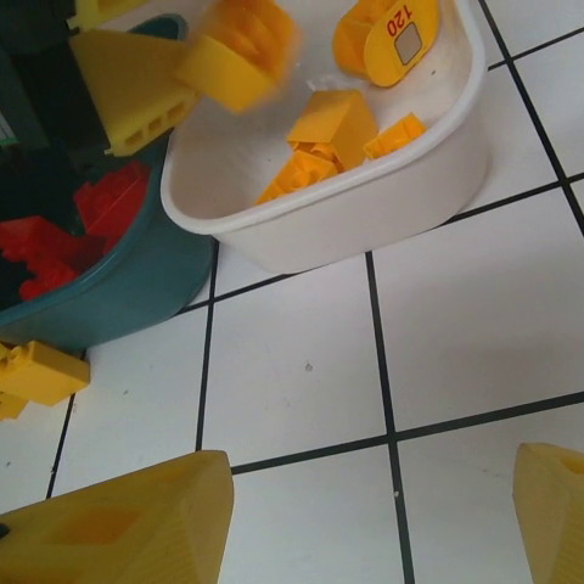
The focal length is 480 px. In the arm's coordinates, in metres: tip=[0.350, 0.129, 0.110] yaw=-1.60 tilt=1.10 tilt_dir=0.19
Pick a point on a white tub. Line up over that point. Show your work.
White tub: at (226, 157)
Spot straight below the gripper: (481, 537)
Offset right in the image: about -0.115 m
Offset up in the image: about 0.213 m
Image right, in the arm's axes = (cos(yaw), sin(yaw)) = (cos(-1.60), sin(-1.60)) = (-0.029, -1.000)
Image up, in the arm's axes = (-sin(yaw), cos(yaw)) = (1.000, -0.029)
Move = offset right * image right + offset up * image up = -0.115 * (-0.029, -1.000) + 0.213 * (1.000, -0.029) = (0.216, 0.109) m
New position = tip + move = (0.350, 0.129) + (0.216, 0.109) = (0.566, 0.238) m
Length of the move = sqrt(0.216^2 + 0.109^2) = 0.242 m
Lined up already (within 0.02 m)? 0.242 >= 0.02, so no
